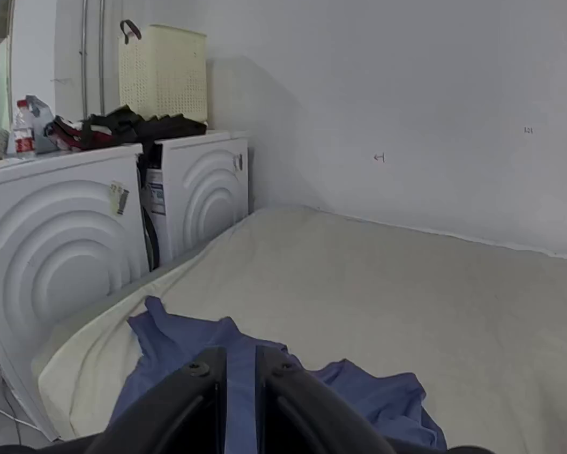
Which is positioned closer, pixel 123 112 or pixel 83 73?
pixel 123 112

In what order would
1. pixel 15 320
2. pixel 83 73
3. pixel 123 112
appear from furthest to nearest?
pixel 83 73 > pixel 123 112 > pixel 15 320

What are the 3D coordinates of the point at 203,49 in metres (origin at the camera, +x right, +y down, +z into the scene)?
(-0.373, -0.878, 1.301)

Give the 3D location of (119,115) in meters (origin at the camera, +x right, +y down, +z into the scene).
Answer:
(-0.631, -0.440, 1.021)

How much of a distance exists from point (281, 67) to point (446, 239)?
105.4cm

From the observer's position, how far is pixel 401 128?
120.1 centimetres

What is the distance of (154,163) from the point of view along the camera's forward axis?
36.20 inches

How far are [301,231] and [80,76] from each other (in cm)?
145.5

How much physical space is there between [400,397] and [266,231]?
74.1cm

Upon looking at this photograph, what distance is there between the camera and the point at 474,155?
1.094 meters

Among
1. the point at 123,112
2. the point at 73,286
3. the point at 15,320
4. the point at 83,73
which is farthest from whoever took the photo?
the point at 83,73

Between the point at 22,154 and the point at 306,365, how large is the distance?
868 mm

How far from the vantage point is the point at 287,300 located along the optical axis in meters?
0.685

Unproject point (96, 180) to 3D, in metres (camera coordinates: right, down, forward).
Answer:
(-0.490, -0.123, 0.696)

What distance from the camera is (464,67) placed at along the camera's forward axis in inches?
39.37

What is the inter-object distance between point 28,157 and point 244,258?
2.182 ft

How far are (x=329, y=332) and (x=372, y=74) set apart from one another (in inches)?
42.65

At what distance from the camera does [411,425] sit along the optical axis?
0.357 meters

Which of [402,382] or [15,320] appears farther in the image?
[15,320]

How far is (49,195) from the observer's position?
573 millimetres

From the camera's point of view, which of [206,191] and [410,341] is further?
[206,191]

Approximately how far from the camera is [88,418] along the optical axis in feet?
1.201

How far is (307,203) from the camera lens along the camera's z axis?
58.98 inches
